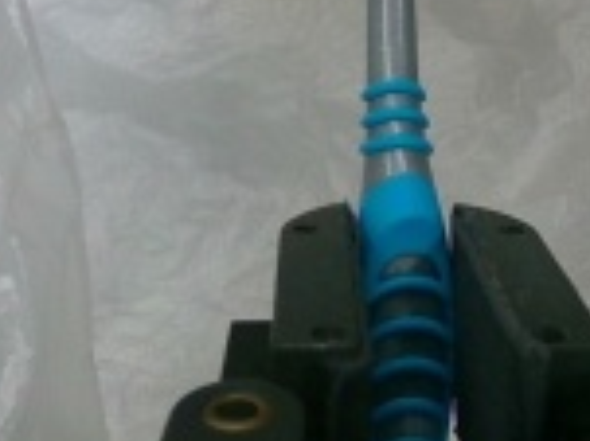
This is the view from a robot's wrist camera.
Input: Which one's further back, the toothbrush seen at (x=392, y=103) or pixel (x=361, y=364)? Answer in a sentence.
Output: The toothbrush seen at (x=392, y=103) is more distant.
Input: Checking: how far is pixel (x=580, y=111) from my camera right now (cm)? Tell me briefly.
Output: 24.5 cm or so.
Input: Determine the distance from the toothbrush seen at (x=392, y=103) to pixel (x=580, y=111). Give it in cm. Answer in a sentence.
Output: It's about 15.1 cm.
Input: camera to pixel (x=162, y=91) distance pls
Give it in cm. Tell me briefly.
Output: Roughly 26.2 cm.
